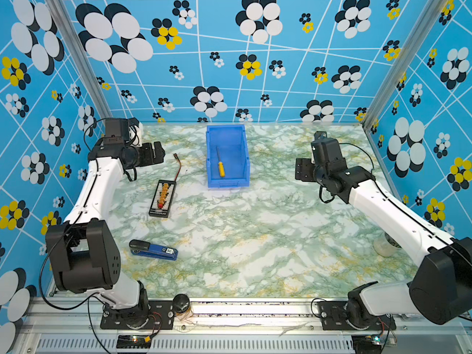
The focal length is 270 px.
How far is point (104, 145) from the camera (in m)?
0.666
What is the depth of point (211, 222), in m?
0.928
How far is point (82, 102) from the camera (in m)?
1.050
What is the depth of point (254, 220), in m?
0.932
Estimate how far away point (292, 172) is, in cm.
105.9
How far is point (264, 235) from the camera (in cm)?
89.8
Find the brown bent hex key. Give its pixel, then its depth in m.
(174, 154), 1.115 m
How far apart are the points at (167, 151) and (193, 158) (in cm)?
11.5
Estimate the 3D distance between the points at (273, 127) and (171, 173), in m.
0.504
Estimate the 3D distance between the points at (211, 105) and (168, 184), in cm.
41.1
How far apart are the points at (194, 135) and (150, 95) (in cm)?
25.5
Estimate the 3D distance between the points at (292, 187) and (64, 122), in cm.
84.1
